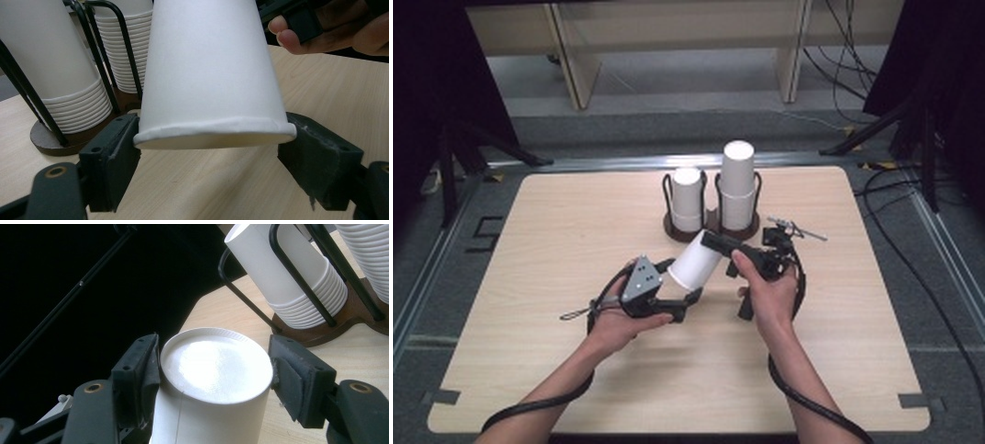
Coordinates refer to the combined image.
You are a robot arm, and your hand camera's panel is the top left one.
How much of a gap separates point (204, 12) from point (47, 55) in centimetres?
16.6

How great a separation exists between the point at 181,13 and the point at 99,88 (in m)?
0.172

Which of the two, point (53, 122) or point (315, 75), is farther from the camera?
point (315, 75)

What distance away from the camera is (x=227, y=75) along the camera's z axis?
2.66 inches

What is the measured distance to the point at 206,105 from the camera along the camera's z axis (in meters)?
0.065

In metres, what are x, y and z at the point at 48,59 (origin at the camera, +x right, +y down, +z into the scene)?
(-0.129, -0.045, 0.176)

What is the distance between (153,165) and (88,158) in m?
0.130

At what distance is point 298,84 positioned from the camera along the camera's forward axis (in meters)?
0.295

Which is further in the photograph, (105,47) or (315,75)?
(315,75)

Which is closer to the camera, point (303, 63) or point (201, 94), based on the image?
point (201, 94)

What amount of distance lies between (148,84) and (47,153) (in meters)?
0.192

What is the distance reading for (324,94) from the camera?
270 mm

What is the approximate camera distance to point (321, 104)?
25.2 cm

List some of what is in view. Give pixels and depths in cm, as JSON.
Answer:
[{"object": "cup", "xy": [206, 69], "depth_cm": 6.8}]

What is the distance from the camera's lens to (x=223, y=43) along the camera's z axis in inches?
2.83

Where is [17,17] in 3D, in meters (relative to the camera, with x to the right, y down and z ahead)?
(-0.140, -0.073, 0.156)

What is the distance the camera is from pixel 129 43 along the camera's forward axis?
0.725ft

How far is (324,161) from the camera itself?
0.226 feet
